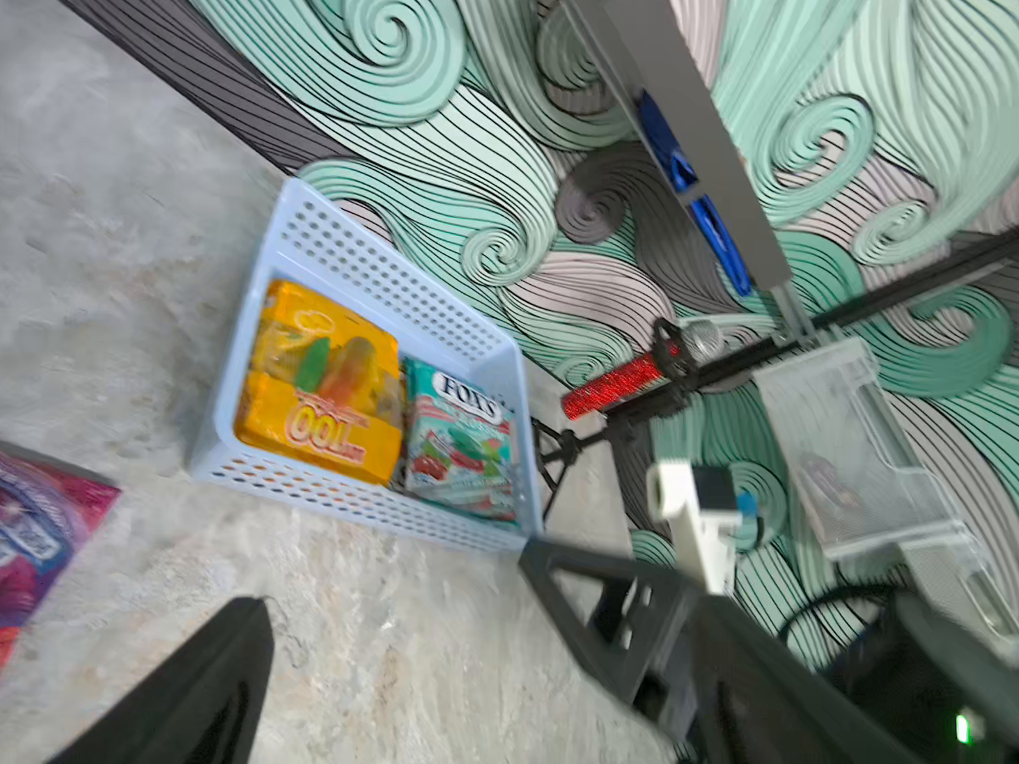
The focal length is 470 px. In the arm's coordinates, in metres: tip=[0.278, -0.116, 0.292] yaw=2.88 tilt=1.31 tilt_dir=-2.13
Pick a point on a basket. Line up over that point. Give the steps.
Basket: pixel (322, 251)
Going straight down, the gripper lands at: (70, 720)
Gap right in the picture ~ 0.035 m
Gap up in the picture ~ 0.368 m
Picture right, in the arm's axes = (cos(yaw), sin(yaw)) = (cos(2.88), sin(2.88)) = (-0.966, 0.259)
Picture up, in the arm's axes = (-sin(yaw), cos(yaw)) = (-0.259, -0.966)
Move = gap right * picture right + gap up * picture up = 0.035 * (-0.966, 0.259) + 0.368 * (-0.259, -0.966) = (-0.129, -0.346) m
Target = tip + move = (0.278, -0.116) + (-0.129, -0.346) = (0.149, -0.462) m
Length of the move = sqrt((-0.129)**2 + (-0.346)**2) = 0.369 m
Lined up before the move (within 0.02 m)? 0.369 >= 0.02, so no
